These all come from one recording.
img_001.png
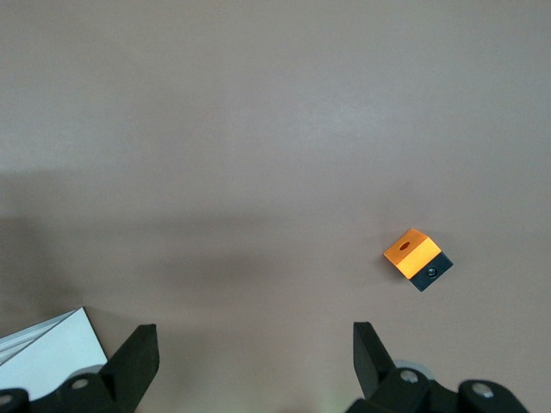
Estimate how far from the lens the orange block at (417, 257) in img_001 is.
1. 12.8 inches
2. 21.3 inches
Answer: 2.
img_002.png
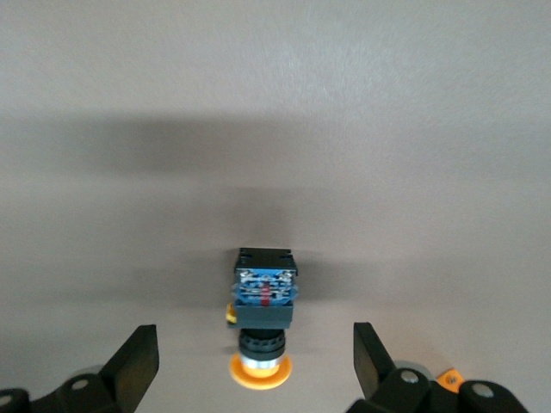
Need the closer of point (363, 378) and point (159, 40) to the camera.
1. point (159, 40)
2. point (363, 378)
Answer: 2.
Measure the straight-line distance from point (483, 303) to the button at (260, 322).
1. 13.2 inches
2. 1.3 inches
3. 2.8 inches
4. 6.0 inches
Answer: 4.
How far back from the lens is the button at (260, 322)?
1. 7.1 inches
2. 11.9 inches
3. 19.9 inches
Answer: 1.
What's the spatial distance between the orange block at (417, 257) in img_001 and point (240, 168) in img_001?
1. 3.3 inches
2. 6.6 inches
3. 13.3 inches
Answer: 3.
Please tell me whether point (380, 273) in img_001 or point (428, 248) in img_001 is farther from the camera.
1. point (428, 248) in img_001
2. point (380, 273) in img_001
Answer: 2.
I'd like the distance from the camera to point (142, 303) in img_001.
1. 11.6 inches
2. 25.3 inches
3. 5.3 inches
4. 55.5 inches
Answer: 2.
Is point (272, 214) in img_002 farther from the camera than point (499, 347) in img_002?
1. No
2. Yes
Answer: 1.
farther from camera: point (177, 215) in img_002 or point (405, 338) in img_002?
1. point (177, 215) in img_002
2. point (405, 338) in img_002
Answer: 2.
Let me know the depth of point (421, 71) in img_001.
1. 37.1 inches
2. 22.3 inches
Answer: 2.
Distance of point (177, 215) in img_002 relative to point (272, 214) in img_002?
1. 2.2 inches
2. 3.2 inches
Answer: 1.
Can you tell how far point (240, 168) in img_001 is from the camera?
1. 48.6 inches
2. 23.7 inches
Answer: 2.
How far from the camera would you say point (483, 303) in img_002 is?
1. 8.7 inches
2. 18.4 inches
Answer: 1.
